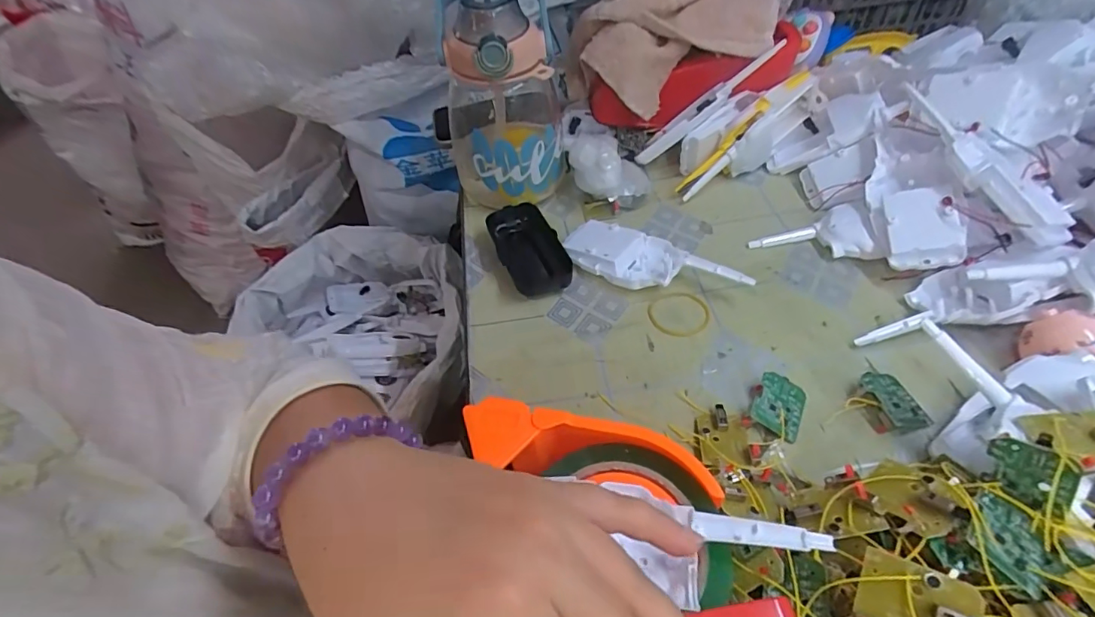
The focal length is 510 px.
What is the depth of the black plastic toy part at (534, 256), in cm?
46.7
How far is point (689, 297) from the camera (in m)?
0.41
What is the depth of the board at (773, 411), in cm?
34.9
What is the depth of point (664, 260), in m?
0.43
